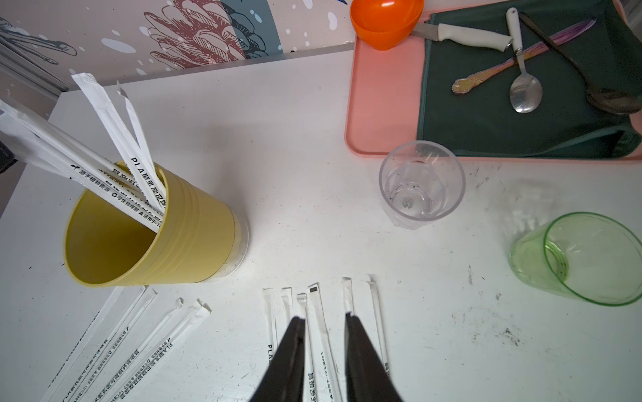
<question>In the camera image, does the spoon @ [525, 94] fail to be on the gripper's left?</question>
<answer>yes</answer>
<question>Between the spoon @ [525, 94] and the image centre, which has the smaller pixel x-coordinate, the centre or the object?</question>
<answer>the centre</answer>
